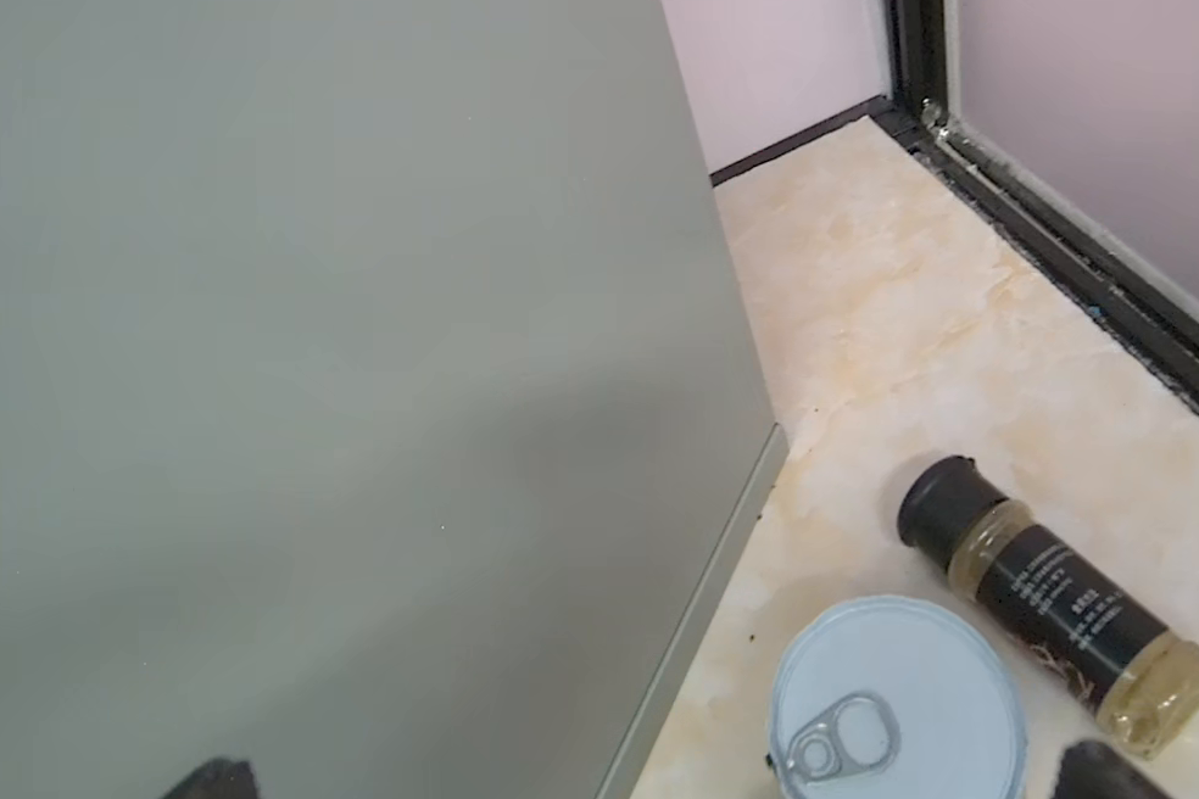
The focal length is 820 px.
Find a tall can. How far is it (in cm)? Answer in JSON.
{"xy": [892, 714], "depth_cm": 24.6}
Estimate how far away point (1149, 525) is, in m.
0.32
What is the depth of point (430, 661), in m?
0.21
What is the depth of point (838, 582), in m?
0.34
